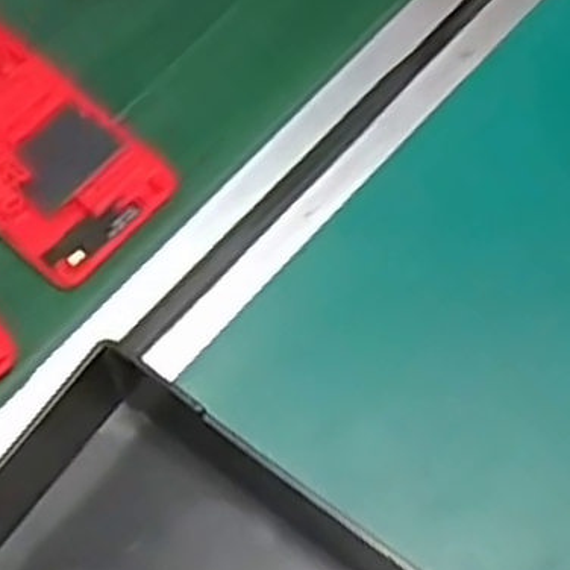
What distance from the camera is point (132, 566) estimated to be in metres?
0.38

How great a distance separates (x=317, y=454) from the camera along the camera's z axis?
1.325 ft

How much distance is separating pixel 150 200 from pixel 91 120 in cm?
4.0

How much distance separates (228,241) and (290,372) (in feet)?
0.19

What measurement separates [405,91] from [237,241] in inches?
3.52

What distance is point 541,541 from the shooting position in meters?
0.40

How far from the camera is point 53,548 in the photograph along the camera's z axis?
37.8 cm

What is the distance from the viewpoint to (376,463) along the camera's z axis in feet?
1.34

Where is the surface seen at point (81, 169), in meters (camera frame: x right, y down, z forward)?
(-0.077, -0.044, 0.439)

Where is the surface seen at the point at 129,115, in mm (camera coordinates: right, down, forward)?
(-61, -66, 454)

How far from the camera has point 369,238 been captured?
44.4 centimetres

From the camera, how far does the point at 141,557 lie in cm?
37.7

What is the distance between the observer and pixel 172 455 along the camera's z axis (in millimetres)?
392

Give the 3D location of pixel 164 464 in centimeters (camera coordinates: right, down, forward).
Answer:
(-4.1, 6.1, 39.0)

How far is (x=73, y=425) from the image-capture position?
39.7 centimetres
